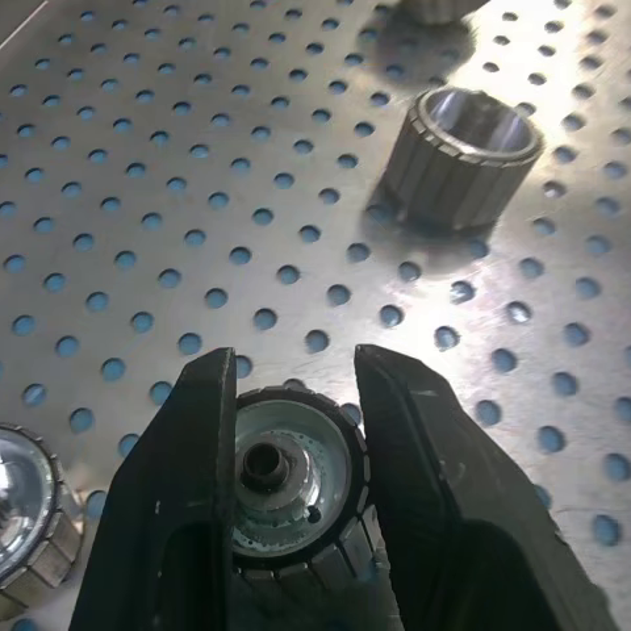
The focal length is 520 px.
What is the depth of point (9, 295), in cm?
14.8
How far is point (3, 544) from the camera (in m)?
0.098
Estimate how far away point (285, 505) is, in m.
0.088
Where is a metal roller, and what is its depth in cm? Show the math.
Location: (466, 151)
Edges: (438, 227), (488, 95)
Size in the image = sqrt((488 - 438)**2 + (227 - 95)**2) = 141 px
True size ~ 3.6 cm
Depth = focal length * true size / size in the image = 520 * 3.6 / 141 = 13.3 cm
